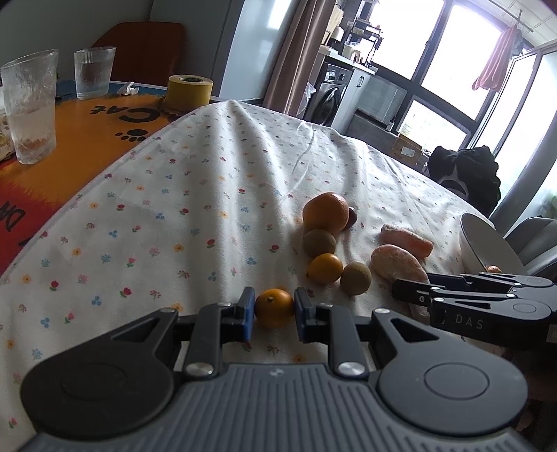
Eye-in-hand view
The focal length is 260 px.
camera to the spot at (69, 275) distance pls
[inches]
Looks like 5.3in.
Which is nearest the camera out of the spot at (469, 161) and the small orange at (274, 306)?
Looks like the small orange at (274, 306).
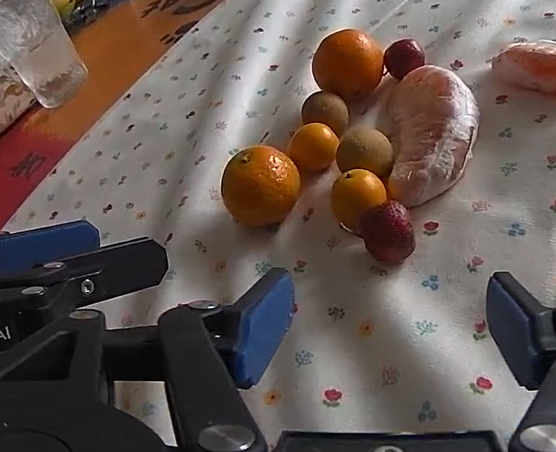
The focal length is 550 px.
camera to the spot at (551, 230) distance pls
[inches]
Looks like 8.1in.
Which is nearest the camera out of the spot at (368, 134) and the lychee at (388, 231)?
Looks like the lychee at (388, 231).
